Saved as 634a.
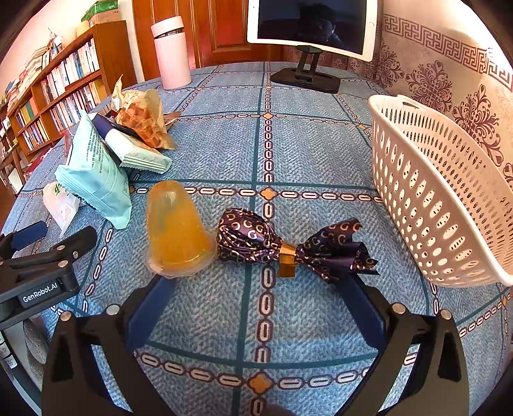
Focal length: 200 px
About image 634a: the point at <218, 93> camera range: 282 mm.
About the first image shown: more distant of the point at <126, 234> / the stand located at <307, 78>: The stand located at <307, 78>.
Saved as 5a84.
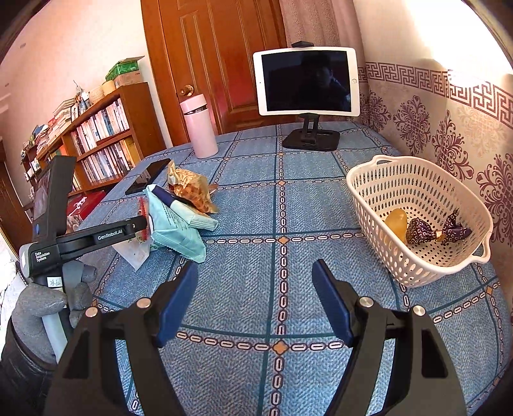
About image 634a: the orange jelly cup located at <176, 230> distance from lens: 93 mm.
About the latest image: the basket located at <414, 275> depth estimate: 113 mm.
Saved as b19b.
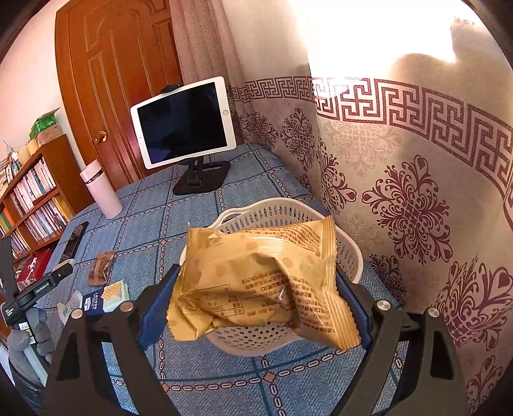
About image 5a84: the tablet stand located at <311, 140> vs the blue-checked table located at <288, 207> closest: The blue-checked table.
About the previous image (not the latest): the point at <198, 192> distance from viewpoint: 251 mm.
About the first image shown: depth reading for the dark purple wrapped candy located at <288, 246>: 101 mm.
